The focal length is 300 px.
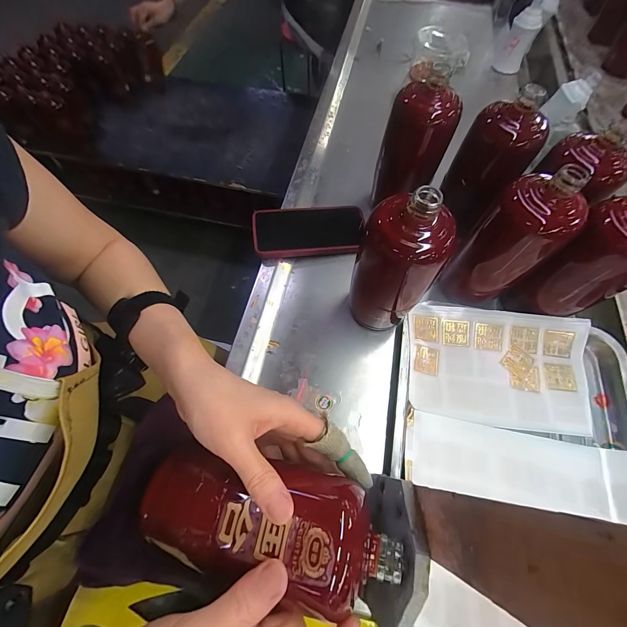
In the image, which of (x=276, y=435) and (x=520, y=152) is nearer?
(x=276, y=435)

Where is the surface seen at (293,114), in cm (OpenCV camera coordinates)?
(-7.9, -79.3, 121.3)

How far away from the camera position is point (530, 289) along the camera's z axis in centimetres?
38.1

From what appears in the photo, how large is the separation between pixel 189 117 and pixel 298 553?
144.7cm

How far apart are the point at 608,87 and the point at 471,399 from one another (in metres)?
0.78

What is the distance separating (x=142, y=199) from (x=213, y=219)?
31.4 cm

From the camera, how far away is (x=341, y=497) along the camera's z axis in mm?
219

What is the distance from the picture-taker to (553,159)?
358 millimetres

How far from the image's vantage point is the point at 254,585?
0.18m

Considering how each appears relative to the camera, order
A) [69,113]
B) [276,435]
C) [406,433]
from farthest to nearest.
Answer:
[69,113]
[406,433]
[276,435]

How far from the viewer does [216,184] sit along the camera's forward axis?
1.06 metres

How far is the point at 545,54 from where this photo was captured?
0.81 metres

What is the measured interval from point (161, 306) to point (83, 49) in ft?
5.19

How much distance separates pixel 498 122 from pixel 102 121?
1471 mm

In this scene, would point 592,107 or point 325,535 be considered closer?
point 325,535

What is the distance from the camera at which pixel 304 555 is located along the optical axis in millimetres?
184

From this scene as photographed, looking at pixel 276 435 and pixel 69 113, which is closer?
pixel 276 435

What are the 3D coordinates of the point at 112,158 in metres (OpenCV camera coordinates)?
(-0.726, -0.561, 1.102)

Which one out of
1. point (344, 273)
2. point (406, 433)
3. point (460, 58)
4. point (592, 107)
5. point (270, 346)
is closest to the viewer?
point (406, 433)

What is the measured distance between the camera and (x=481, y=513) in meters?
0.15

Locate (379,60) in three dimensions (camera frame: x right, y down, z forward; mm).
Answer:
(168, -639, 770)

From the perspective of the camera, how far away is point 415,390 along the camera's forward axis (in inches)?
14.02

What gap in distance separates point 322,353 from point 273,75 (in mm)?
2218
